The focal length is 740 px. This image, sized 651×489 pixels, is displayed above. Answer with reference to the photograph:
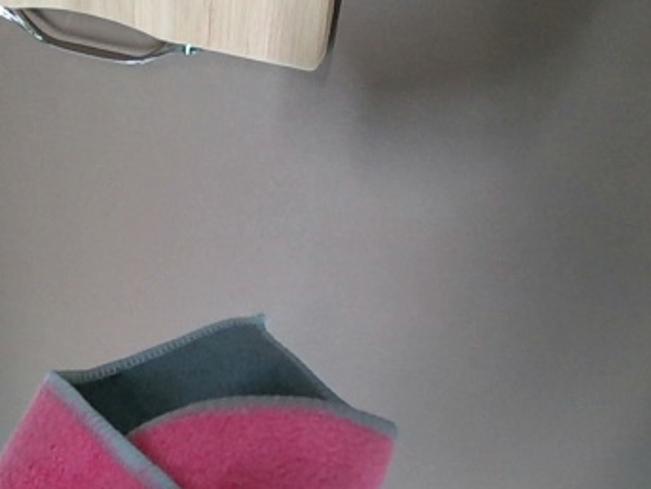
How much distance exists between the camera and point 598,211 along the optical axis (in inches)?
14.58

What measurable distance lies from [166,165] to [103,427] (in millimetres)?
260

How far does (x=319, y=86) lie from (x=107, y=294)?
8.72 inches

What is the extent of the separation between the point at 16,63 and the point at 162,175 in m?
0.10

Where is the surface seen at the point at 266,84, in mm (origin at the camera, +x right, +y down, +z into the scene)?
(-30, -79, 367)

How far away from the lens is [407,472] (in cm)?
52.8

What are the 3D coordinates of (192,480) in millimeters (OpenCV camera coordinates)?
(-30, 53, 162)

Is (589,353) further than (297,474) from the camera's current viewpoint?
Yes

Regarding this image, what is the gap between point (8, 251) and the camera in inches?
19.02

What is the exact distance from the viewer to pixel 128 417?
7.41 inches

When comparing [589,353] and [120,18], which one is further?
[589,353]

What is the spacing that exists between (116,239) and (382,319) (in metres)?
0.17

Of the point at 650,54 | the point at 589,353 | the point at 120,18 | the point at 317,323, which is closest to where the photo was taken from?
the point at 650,54

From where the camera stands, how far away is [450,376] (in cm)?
46.0

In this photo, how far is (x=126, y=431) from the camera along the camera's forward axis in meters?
0.19

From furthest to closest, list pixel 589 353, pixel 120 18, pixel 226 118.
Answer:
1. pixel 589 353
2. pixel 226 118
3. pixel 120 18

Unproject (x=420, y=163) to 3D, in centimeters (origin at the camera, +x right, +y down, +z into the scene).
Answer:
(4.7, -4.0, 37.5)

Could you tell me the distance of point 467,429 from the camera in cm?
48.5

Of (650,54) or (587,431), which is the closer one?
(650,54)

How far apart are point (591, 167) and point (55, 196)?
0.30m

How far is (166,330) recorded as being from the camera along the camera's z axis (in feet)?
1.62

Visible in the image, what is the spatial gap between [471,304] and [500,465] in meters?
0.14

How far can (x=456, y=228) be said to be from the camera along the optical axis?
0.39 metres
